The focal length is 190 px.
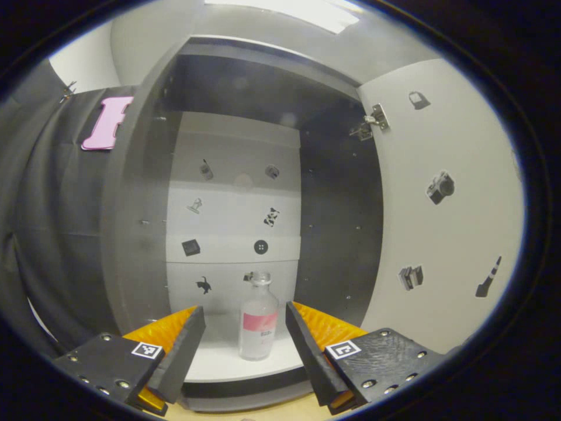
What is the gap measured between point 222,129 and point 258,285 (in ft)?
1.463

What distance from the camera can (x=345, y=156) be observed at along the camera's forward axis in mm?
383

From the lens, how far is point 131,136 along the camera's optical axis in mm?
109

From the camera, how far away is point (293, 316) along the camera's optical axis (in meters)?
0.124

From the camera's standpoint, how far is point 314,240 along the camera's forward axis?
0.480 m

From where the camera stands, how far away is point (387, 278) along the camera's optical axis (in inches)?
10.36

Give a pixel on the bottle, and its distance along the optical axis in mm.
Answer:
[258, 318], 230 mm

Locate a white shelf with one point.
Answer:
(222, 363)

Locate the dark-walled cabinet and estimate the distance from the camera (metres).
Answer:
(334, 234), 0.412 metres

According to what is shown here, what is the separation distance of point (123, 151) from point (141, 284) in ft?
0.558

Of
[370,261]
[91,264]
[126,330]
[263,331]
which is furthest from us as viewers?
[91,264]

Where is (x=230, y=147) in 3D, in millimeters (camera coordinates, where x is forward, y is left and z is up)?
(460, 128, 194)

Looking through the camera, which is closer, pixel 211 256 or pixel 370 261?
pixel 370 261

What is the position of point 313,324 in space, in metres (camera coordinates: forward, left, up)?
(0.108, -0.028, -0.091)

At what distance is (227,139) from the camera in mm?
456

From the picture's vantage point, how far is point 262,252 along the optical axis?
1.564ft

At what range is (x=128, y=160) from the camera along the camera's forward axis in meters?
0.115

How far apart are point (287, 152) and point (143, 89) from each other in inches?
18.19

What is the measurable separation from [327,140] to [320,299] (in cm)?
45.2
